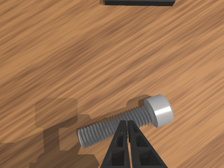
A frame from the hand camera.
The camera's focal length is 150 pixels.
> Estimate the real-world distance between the spot at (46, 36) and the bolt at pixel (141, 116). Give it in centimeters. A rough figure will do. Tell me briefly.
Straight line: 14 cm.
> The bolt at pixel (141, 116) or the spot at (72, 7): which one is nearer the camera? Tell me briefly.
The bolt at pixel (141, 116), by the look of it.
> Can you measure the spot at (149, 12) to the spot at (72, 7)? Give it in centimeters. A rough figure will do. Tell me briefly.
roughly 9 cm
> Please determine how far apart the spot at (58, 80) and the spot at (62, 142) are. Give it in centimeters. A rough figure will do. Tell me briefly.
Roughly 7 cm in a straight line.
> What's the depth to the spot at (62, 142)? Give it in centimeters. A rough figure will do. Tell me briefly.
I'd estimate 17 cm.
> Give me the range from the camera to the spot at (58, 80). Give it in centimeters. A rough figure will do. Tell me briefly.
18 cm or so.
> camera to the spot at (189, 19) distance pls
Give it in centimeters. A rough figure will do. Tell me briefly.
Roughly 19 cm from the viewpoint.
> Estimate how far from the lens the spot at (24, 75) is. Give it in centimeters. A rough figure will do. Tell me briefly.
About 17 cm.
